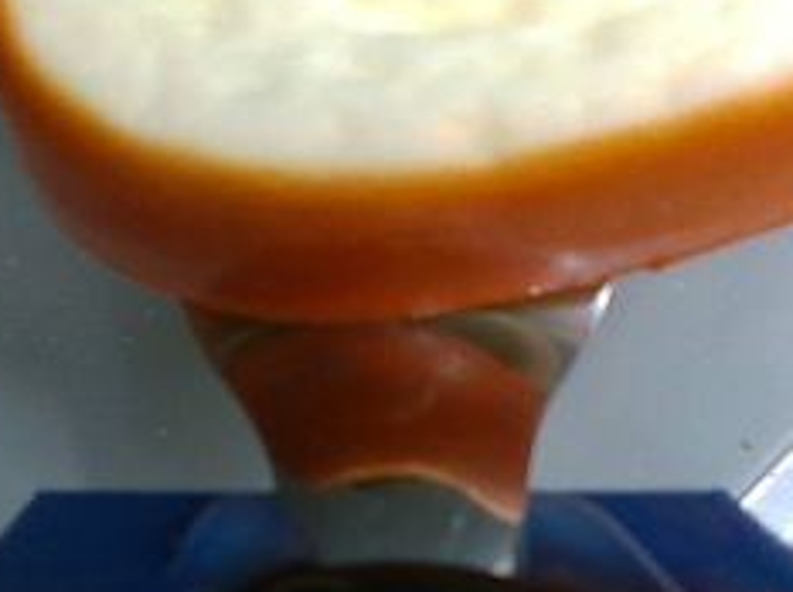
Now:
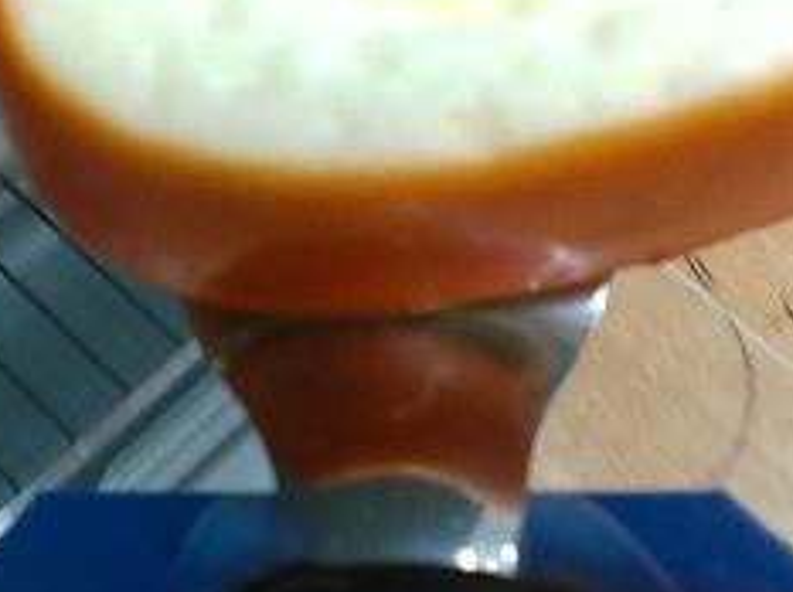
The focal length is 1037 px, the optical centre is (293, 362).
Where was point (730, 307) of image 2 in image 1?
out of view
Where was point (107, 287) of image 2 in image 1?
out of view
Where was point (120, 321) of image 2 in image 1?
out of view
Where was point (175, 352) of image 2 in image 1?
out of view
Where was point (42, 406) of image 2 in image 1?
out of view
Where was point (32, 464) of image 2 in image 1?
out of view
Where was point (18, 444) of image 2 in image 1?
out of view
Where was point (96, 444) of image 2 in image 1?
out of view
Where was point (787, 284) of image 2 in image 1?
out of view
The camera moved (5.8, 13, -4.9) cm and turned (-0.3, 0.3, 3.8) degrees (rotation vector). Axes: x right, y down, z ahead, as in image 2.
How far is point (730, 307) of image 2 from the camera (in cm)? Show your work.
In image 1: out of view, so can't triangulate
Depth ≈ 40.9 cm
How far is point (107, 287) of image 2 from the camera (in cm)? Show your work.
In image 1: out of view, so can't triangulate
Depth ≈ 27.3 cm
